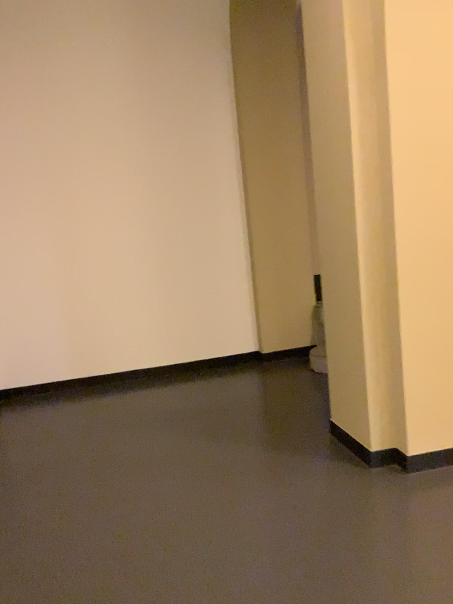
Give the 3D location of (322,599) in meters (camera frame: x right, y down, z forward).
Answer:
(0.34, 1.07, 2.25)

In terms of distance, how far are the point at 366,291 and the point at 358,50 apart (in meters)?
1.15

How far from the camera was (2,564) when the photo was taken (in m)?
2.70

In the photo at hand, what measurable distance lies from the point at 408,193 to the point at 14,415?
3290mm

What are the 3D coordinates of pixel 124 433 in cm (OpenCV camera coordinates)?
(-68, 87, 417)

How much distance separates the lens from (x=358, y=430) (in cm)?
343

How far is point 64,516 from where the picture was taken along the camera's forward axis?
3086 millimetres

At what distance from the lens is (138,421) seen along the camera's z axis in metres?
4.38

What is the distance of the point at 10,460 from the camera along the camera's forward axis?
3.88 m

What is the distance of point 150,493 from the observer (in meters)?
3.26

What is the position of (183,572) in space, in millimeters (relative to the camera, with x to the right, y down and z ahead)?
(-172, 1080, 2506)

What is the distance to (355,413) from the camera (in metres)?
3.43

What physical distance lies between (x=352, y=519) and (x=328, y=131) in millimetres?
1902

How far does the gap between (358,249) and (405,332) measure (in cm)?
47

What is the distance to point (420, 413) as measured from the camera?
3.15 metres

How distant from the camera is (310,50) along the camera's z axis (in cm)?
313

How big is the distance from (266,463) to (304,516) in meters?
0.65
